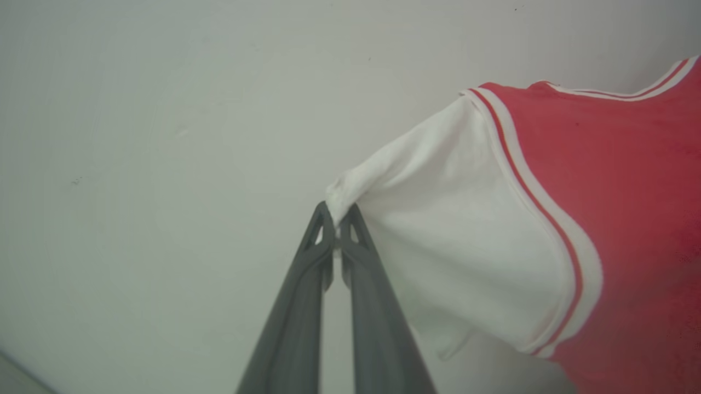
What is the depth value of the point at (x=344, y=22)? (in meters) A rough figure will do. roughly 0.26 m
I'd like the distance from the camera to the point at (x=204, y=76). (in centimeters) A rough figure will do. roughly 25 cm
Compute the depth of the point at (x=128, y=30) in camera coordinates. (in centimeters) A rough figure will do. roughly 23 cm
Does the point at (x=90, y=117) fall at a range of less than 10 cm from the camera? no
